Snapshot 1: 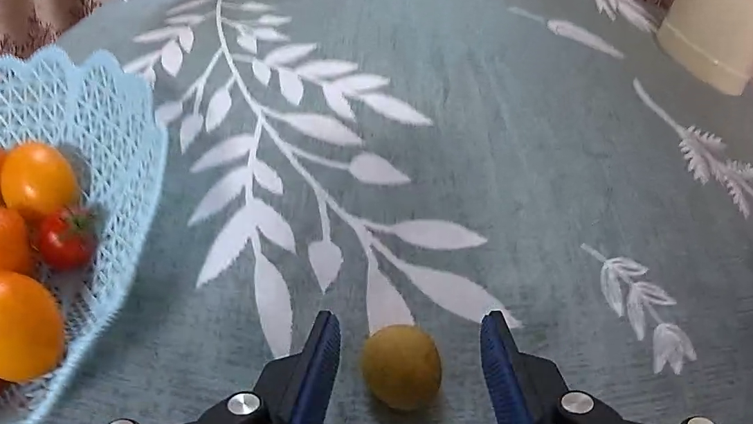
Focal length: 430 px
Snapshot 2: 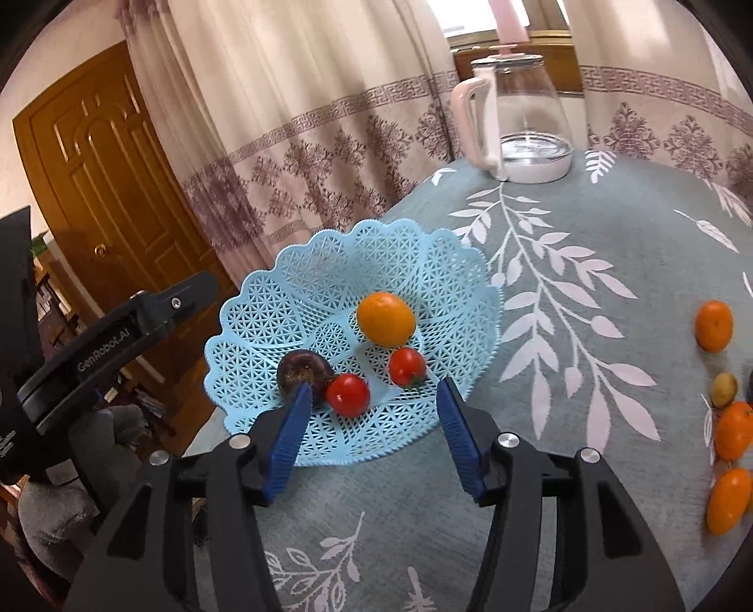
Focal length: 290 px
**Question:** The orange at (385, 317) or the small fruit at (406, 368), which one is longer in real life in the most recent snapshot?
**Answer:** the orange

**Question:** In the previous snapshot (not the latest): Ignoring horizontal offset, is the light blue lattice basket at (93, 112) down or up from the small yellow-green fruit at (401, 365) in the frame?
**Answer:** up

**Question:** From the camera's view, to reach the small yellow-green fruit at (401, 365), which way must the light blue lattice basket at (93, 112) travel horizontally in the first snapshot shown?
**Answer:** right

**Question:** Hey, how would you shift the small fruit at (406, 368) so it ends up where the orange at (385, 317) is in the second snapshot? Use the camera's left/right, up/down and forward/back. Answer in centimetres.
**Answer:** left 1.3 cm, then up 3.2 cm, then forward 1.9 cm

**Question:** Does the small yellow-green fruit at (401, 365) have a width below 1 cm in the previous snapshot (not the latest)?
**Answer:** no

